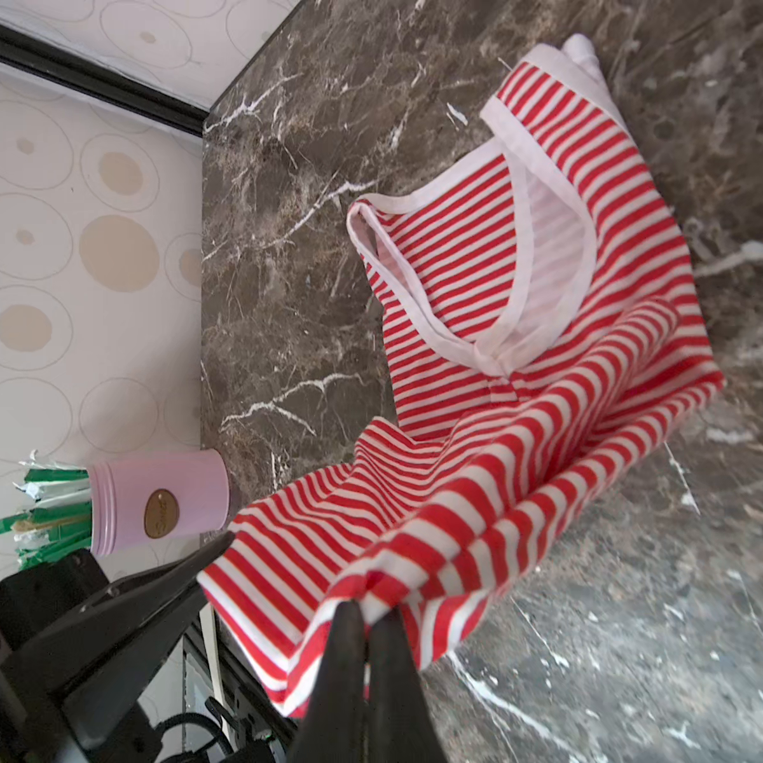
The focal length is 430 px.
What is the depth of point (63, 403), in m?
0.586
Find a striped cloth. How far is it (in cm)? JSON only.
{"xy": [417, 528], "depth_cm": 10.8}
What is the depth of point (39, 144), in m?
0.569
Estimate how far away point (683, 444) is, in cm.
19.9
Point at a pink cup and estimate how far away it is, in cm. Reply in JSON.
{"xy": [159, 494], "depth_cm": 51.2}
